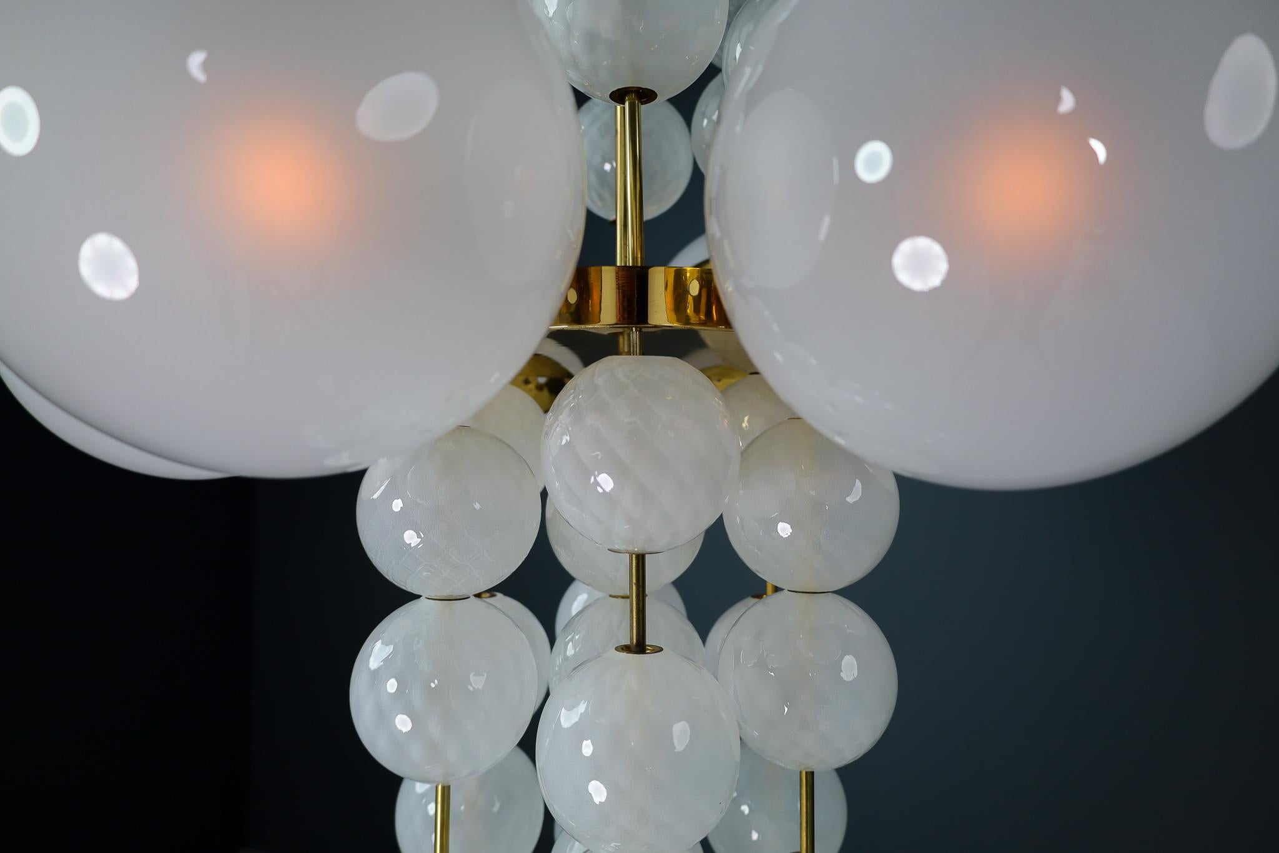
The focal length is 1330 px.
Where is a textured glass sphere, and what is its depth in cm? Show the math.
Location: (640, 453)
Edges: (634, 355), (645, 550)
Size in pixels = sqrt((645 - 634)^2 + (550 - 355)^2) = 195 px
True size: about 8.5 cm
Distance from the camera = focal length * true size / size in pixels = 1330 * 8.5 / 195 = 58.0 cm
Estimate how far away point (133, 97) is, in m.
0.407
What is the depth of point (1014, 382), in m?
0.431
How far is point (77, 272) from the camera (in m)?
0.418
